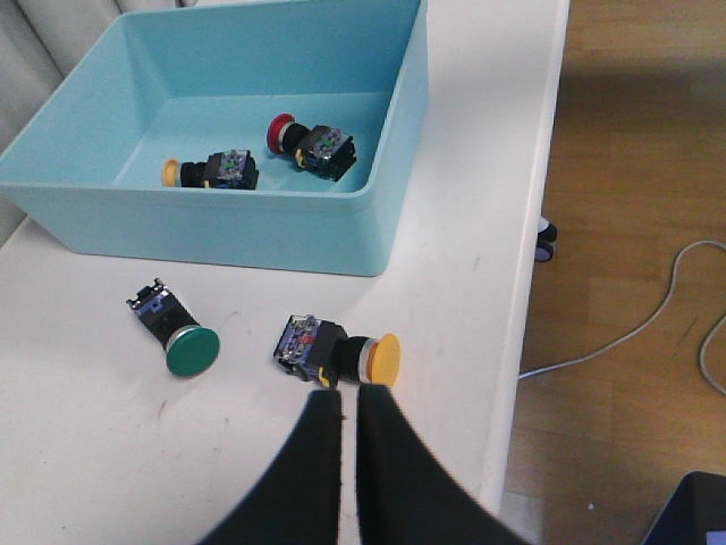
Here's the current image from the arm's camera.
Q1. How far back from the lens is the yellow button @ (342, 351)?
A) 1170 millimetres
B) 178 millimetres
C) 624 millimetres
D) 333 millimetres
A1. D)

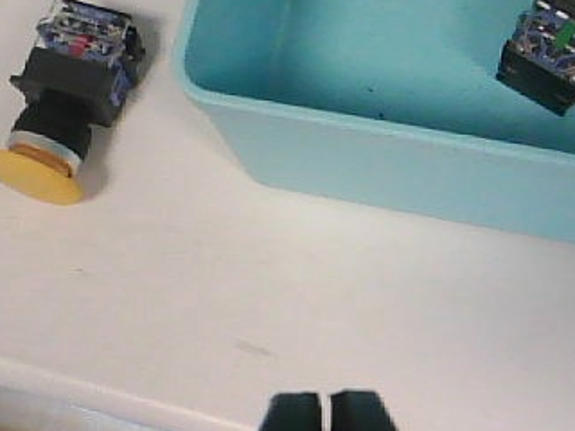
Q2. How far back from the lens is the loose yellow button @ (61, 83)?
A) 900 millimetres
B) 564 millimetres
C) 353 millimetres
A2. C)

